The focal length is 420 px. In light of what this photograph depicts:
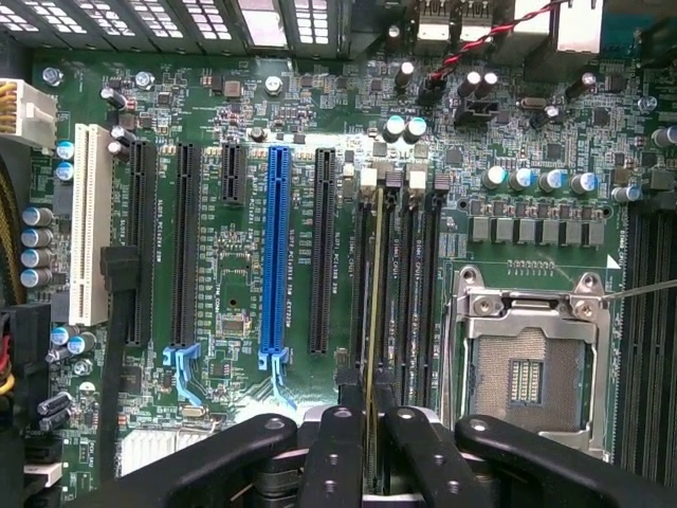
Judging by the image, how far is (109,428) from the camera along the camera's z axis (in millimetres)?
188

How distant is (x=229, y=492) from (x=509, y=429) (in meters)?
0.068

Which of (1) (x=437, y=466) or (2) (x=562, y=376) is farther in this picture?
(2) (x=562, y=376)

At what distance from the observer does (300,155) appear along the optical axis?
0.191 m

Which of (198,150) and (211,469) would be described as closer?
(211,469)

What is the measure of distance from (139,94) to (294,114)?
72 mm

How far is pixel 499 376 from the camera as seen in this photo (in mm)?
190

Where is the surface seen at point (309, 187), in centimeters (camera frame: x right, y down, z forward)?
(-1.3, -3.3, 19.2)

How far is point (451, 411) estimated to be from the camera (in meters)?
0.191

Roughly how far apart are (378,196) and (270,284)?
0.061 metres

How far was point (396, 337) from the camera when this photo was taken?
190 mm

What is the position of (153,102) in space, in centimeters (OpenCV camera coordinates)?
(-8.5, -7.2, 19.0)

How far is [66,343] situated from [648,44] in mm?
298

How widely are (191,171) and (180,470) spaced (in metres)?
0.135

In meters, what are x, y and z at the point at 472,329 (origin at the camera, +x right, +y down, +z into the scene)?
(0.061, 0.032, 0.187)

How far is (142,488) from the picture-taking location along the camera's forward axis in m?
0.076

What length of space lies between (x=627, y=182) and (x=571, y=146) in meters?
0.031

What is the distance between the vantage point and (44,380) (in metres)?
0.188

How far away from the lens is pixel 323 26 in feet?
0.540

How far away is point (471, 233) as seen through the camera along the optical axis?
188 millimetres
